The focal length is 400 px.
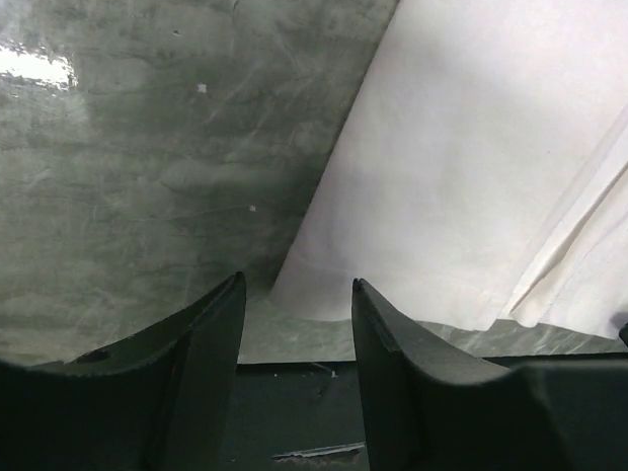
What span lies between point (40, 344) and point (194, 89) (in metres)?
0.110

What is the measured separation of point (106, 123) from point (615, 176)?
0.229 metres

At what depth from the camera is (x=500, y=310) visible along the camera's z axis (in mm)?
231

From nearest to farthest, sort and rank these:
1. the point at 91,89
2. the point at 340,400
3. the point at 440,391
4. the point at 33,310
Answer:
the point at 440,391 < the point at 91,89 < the point at 33,310 < the point at 340,400

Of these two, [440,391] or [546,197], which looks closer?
[440,391]

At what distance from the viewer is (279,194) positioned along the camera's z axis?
0.143 metres

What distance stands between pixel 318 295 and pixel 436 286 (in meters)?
0.064

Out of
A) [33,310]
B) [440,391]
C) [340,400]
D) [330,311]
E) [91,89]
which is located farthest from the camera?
[340,400]

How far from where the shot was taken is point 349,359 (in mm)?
210

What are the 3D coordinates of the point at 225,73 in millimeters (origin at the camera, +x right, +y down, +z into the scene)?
(-26, -47, 116)

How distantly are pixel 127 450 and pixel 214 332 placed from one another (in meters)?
0.042

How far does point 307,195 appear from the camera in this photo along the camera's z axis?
14.7 cm

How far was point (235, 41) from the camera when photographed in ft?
0.369

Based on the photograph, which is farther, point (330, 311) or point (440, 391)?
point (330, 311)

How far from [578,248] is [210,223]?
0.205m

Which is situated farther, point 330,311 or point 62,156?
point 330,311

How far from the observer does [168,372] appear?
0.072 m

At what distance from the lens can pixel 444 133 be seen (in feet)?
0.497

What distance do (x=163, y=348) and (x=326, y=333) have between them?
0.122 m

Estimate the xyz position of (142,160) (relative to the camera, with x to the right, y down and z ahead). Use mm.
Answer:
(-53, -23, 121)

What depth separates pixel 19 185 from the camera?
114 millimetres

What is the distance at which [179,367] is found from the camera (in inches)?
3.06

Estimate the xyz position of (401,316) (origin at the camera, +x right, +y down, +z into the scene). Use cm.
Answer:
(2.3, 2.1, 10.4)
